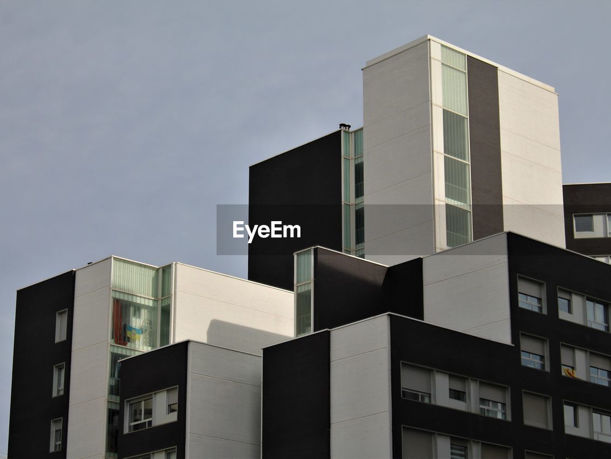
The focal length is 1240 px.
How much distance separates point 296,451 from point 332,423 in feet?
8.60

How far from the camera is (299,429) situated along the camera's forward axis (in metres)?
62.4

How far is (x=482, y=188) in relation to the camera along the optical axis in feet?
261

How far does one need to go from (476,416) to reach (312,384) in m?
8.44

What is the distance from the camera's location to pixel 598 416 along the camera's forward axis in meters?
67.7

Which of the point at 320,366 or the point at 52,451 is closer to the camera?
the point at 320,366

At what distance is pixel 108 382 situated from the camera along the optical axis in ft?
244

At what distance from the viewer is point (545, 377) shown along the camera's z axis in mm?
66107

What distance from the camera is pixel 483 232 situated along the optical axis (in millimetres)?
78314

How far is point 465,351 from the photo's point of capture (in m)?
63.3

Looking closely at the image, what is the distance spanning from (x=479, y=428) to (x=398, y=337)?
6543 millimetres

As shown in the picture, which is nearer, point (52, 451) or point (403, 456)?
point (403, 456)

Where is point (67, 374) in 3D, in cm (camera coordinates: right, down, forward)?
(-1482, 905, 7761)

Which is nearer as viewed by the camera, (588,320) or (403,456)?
(403,456)

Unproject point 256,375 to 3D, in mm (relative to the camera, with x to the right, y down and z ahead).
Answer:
(-2795, 8235, 70224)

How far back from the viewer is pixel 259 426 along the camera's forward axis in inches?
2738

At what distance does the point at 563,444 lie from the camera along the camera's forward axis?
6535 cm

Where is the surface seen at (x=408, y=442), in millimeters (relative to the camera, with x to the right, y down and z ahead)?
(4944, 10170, 59416)

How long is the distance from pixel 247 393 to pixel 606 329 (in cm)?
2064

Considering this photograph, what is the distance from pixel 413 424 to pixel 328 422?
4353 millimetres

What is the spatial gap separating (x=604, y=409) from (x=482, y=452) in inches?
379
